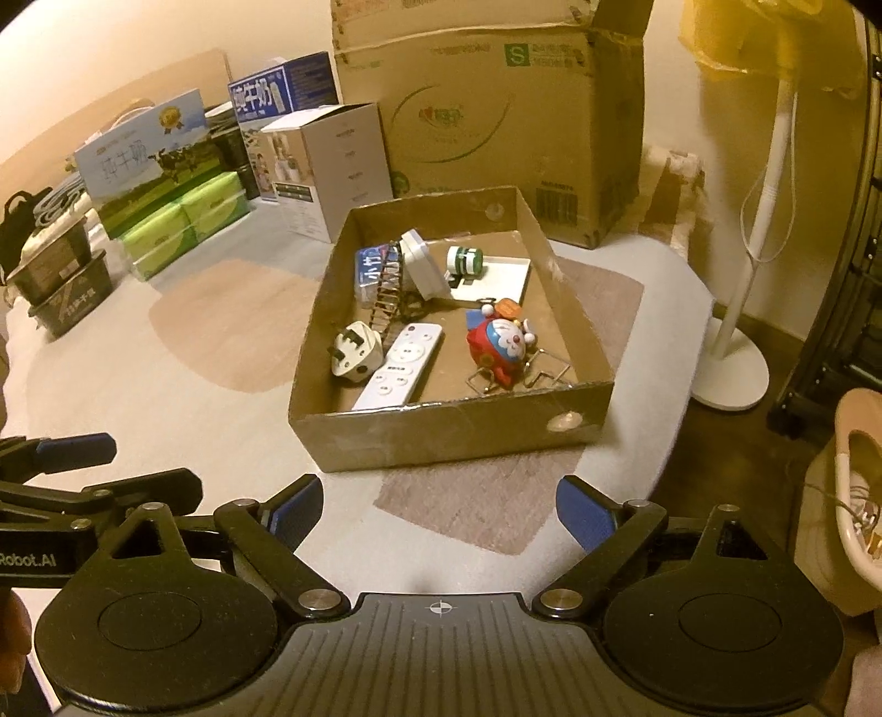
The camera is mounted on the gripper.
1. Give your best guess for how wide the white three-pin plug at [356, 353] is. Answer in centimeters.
Around 5.2 cm across.
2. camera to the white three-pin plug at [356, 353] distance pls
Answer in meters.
Around 0.341 m.
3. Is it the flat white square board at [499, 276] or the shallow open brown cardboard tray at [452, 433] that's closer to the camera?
Looks like the shallow open brown cardboard tray.
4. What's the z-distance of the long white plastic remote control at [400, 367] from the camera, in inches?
The camera is 13.4 in from the long white plastic remote control at [400, 367].
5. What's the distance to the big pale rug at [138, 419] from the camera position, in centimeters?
Looks like 36.1 cm.
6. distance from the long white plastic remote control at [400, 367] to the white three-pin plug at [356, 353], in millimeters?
Estimated: 39 mm.
